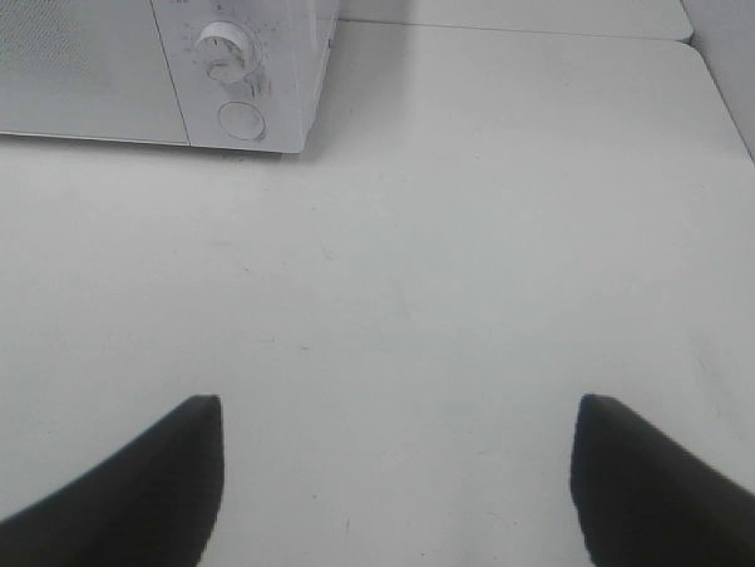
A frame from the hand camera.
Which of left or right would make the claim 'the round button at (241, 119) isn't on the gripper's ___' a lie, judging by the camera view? Left.
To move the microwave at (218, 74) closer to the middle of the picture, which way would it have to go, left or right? Right.
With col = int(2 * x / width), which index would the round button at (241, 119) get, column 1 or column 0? Column 0.
